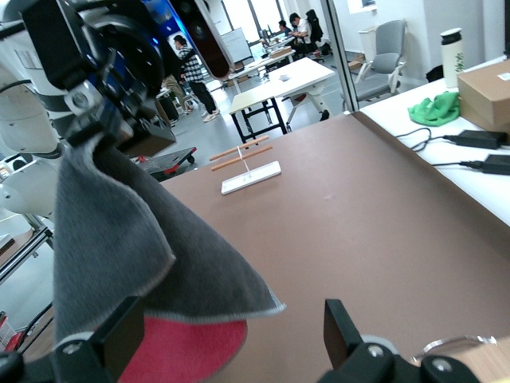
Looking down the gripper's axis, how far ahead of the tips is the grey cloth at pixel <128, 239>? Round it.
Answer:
0.05 m.
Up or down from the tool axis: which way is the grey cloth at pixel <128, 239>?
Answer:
Up.
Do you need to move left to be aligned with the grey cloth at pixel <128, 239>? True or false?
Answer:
True.
